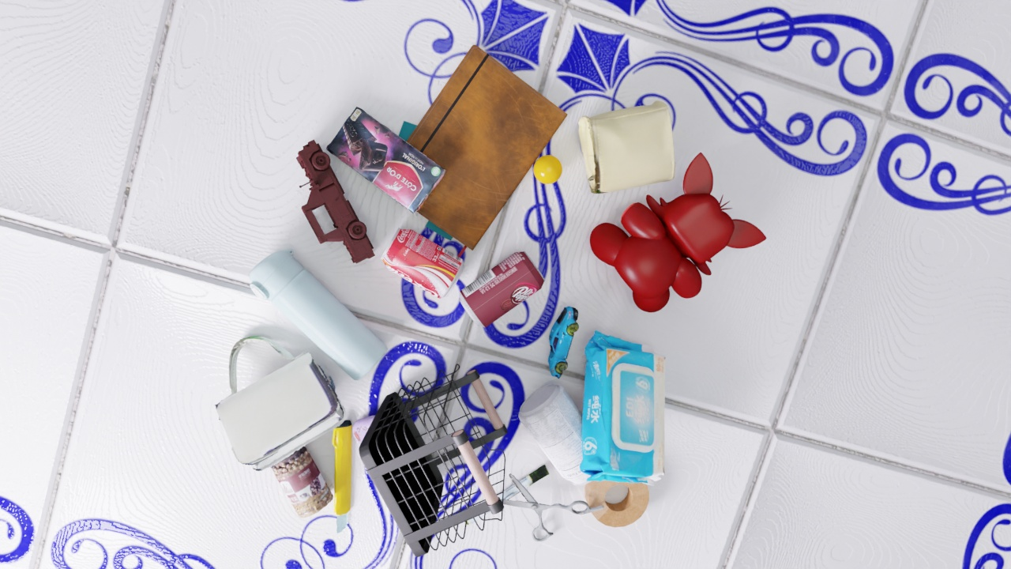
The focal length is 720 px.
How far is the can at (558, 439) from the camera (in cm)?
105.1
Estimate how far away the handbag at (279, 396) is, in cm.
100.3
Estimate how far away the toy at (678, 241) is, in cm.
100.6
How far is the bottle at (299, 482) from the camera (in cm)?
103.4
